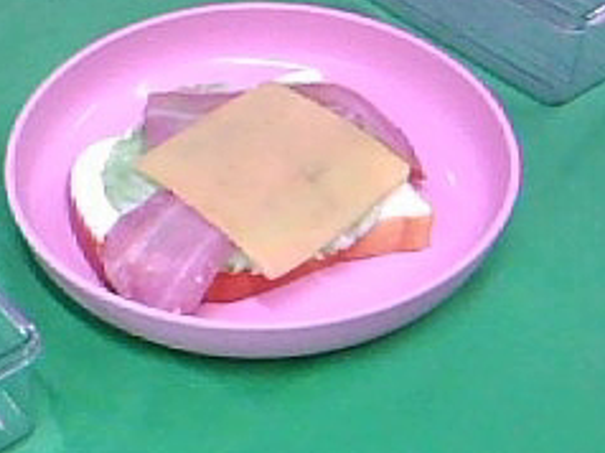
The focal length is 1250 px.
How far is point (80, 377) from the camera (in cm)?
48.0
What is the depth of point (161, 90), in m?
0.577
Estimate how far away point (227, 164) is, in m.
0.508
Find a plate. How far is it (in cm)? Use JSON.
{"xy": [214, 44], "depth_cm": 58.4}
